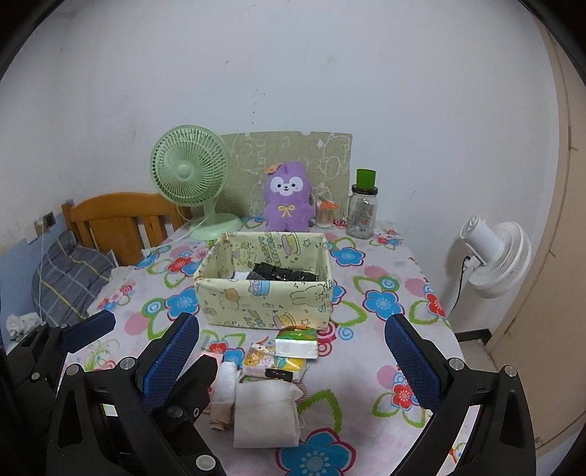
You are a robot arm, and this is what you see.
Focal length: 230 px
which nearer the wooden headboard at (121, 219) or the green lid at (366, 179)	The green lid.
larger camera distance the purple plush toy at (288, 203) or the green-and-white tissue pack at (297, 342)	The purple plush toy.
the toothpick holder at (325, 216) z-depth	66 centimetres.
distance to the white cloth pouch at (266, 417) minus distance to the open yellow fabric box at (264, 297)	-10 centimetres.
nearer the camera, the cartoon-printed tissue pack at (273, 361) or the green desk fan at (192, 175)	The cartoon-printed tissue pack.
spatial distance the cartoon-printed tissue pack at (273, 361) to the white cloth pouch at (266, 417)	7 centimetres.
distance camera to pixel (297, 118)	60 centimetres.
